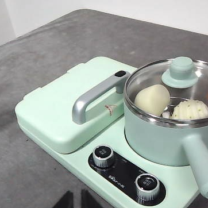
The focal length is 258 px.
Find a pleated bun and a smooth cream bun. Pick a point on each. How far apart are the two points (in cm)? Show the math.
Pleated bun: at (189, 109), depth ≈ 38.1 cm
Smooth cream bun: at (152, 99), depth ≈ 41.5 cm
Difference in the image plane ≈ 4.9 cm
Depth difference = 41.5 − 38.1 = 3.4 cm
Total distance = √(difference in the image plane² + depth difference²) = √(4.9² + 3.4²) = 6.0 cm
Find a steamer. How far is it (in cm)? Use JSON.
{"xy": [169, 135], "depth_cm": 35.3}
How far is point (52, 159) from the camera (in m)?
0.514
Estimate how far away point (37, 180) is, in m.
0.482
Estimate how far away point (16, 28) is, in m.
1.589
